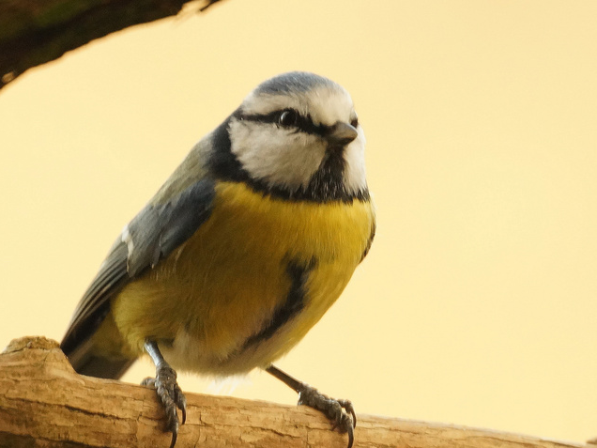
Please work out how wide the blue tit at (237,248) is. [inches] 2.3
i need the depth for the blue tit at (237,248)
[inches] 10.8
